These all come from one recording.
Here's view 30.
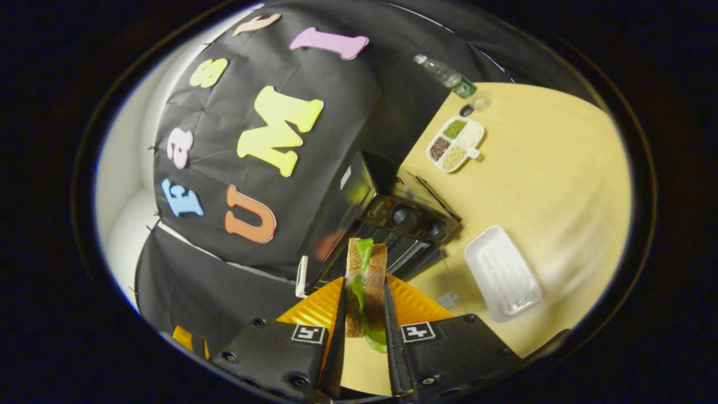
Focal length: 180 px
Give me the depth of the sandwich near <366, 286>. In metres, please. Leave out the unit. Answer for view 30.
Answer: 0.123
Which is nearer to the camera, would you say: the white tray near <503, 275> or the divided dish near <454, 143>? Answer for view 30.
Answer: white tray
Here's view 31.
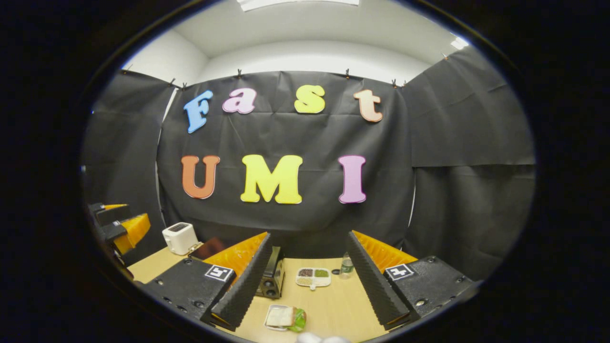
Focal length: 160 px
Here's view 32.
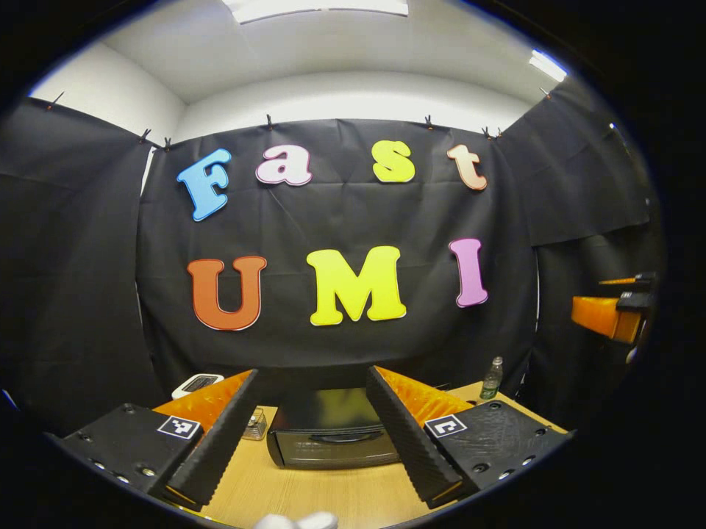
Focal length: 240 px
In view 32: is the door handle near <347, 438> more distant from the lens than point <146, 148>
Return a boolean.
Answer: false
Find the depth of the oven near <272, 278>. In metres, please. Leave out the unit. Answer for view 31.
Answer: 0.378
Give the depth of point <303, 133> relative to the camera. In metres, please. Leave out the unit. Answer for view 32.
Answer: 0.885
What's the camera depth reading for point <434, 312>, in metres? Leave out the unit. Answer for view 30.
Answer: 0.079
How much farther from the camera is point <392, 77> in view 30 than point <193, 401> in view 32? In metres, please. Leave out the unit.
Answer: 0.413
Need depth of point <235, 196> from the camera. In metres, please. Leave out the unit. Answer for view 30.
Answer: 0.704
